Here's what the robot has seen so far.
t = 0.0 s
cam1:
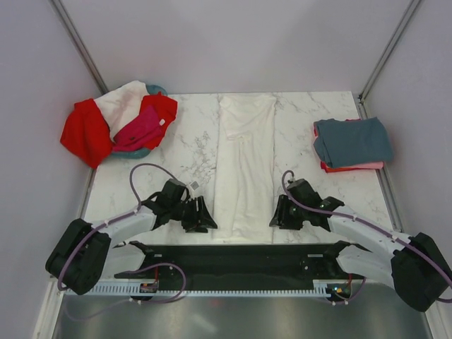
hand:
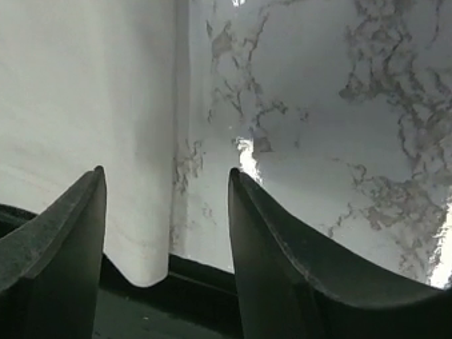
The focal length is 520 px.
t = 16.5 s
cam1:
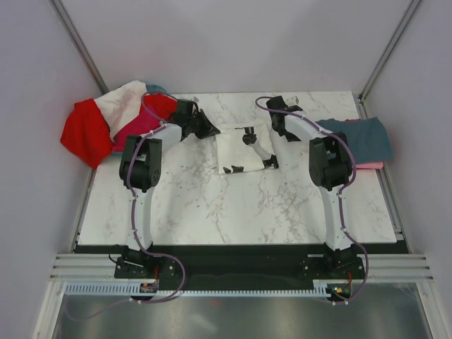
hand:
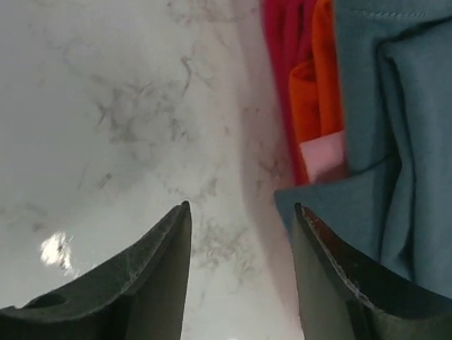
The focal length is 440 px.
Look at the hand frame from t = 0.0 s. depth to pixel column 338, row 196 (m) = 0.154
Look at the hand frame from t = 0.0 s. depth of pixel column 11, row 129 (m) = 0.194
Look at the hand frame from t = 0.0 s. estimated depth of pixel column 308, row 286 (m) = 0.074
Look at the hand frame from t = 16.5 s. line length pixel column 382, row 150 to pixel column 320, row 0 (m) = 0.057
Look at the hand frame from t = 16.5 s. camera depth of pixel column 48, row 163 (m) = 0.146
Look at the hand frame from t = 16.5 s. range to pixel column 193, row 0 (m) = 0.162
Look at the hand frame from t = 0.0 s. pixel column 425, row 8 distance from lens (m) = 0.113
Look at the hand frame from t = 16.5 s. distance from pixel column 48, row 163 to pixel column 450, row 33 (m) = 0.138
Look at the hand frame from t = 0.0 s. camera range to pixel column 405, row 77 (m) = 0.124
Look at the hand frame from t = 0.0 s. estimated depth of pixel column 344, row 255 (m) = 0.092
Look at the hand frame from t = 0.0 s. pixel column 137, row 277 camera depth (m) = 0.193
